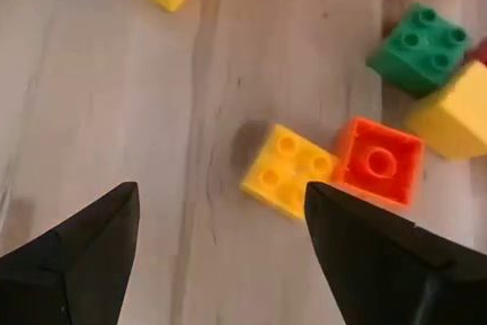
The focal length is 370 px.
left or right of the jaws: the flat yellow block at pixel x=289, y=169 right
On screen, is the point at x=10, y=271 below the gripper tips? yes
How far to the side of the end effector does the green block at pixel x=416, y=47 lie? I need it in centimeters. right: 9.3 centimeters
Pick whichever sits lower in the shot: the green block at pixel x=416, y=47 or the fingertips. the fingertips
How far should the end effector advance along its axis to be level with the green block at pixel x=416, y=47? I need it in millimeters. 76 millimeters
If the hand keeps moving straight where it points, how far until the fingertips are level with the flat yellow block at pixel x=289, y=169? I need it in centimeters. 4.8 centimeters
